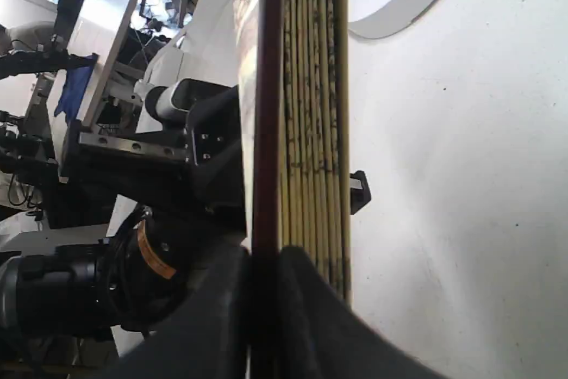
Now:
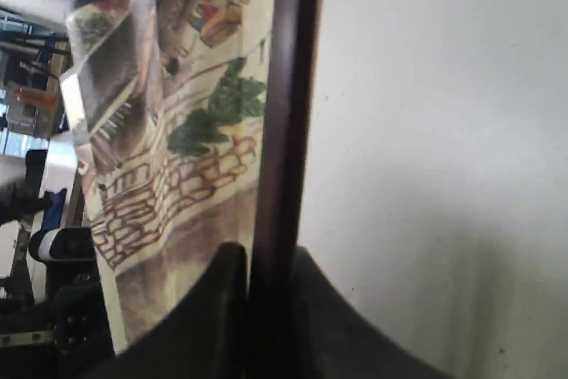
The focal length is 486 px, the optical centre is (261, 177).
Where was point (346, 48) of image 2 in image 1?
out of view
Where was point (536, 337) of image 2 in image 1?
out of view
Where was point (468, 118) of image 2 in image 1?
out of view
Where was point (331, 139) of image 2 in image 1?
[549, 66]
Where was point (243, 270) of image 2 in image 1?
on the gripper
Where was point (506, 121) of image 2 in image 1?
out of view
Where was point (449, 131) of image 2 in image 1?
out of view
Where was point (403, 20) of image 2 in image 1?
out of view
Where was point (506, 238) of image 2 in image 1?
out of view
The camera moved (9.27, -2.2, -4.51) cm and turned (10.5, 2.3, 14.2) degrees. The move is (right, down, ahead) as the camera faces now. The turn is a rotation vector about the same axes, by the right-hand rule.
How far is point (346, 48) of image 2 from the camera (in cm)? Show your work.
Same point in image 1: out of view, so can't triangulate
Estimated depth ≈ 35.6 cm
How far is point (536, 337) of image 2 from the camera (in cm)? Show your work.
Same point in image 1: out of view, so can't triangulate
Estimated depth ≈ 20.1 cm
